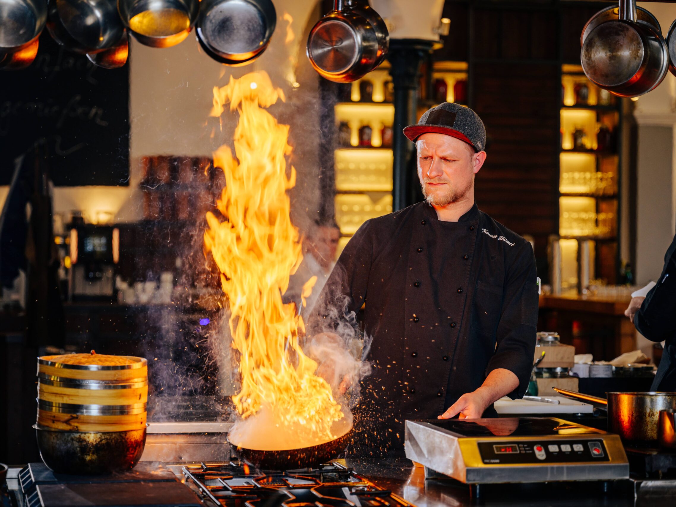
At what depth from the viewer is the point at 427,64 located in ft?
26.3

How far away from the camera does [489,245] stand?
2452 mm

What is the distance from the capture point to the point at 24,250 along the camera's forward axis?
14.8 ft

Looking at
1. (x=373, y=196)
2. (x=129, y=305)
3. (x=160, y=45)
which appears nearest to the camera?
(x=160, y=45)

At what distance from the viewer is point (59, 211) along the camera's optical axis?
422cm

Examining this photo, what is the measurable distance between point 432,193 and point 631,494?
107 cm

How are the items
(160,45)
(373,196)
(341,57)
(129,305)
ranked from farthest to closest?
(373,196), (129,305), (341,57), (160,45)

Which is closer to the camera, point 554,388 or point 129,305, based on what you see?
point 554,388

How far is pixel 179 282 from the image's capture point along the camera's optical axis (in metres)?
3.02

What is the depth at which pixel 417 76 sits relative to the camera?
6.90 m

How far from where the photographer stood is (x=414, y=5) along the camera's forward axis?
666 centimetres

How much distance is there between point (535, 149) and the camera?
8295mm

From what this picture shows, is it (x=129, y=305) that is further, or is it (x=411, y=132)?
(x=129, y=305)

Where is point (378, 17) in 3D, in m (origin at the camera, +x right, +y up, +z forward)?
(0.12, 0.72, 2.49)

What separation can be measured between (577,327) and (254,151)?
5224mm

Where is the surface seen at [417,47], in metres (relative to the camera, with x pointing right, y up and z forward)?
(0.66, 1.71, 6.77)

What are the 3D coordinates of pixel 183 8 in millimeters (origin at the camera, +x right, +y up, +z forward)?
(-384, 609, 2013)

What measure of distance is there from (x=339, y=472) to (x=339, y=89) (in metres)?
1.93

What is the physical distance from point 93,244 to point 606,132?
6182 mm

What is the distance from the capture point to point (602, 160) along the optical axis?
8.55 m

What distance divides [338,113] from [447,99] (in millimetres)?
1145

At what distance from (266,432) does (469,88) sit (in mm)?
6836

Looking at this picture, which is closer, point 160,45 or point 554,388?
point 160,45
